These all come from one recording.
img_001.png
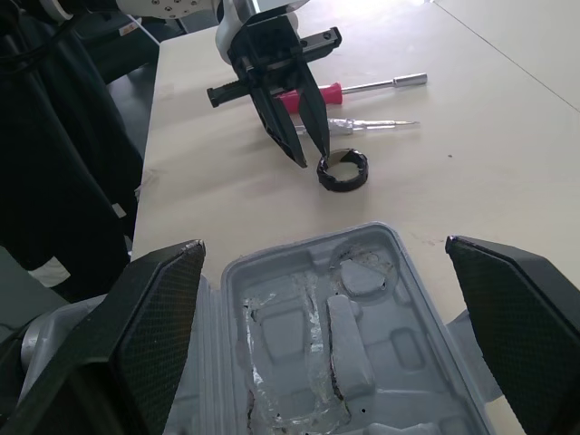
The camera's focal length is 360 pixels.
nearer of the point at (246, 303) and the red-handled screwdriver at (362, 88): the point at (246, 303)
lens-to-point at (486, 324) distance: 8.4 centimeters
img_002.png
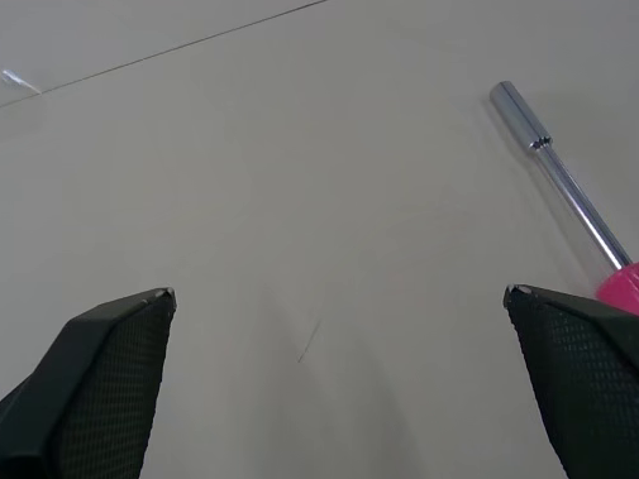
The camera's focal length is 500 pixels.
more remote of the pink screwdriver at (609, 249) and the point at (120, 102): the point at (120, 102)
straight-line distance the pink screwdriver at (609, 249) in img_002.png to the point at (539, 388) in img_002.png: 9.6 centimeters
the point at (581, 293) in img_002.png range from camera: 16.1 centimeters
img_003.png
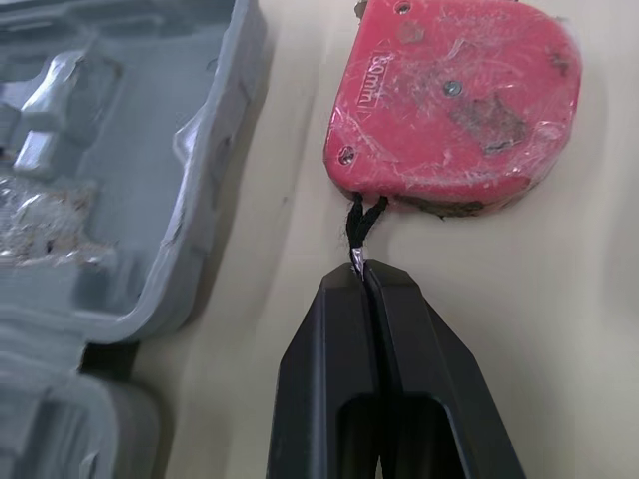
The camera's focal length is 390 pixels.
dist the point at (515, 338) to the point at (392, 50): 7.8 centimeters
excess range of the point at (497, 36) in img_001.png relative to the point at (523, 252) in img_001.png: 32.7 centimeters
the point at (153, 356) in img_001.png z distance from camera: 6.6 centimeters
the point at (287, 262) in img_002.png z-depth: 17.5 centimeters
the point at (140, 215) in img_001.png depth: 33.0 centimeters
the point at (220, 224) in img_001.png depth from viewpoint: 30.2 centimeters
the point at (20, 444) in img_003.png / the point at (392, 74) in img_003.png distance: 14.2 centimeters
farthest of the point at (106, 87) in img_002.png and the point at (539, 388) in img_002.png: the point at (106, 87) in img_002.png
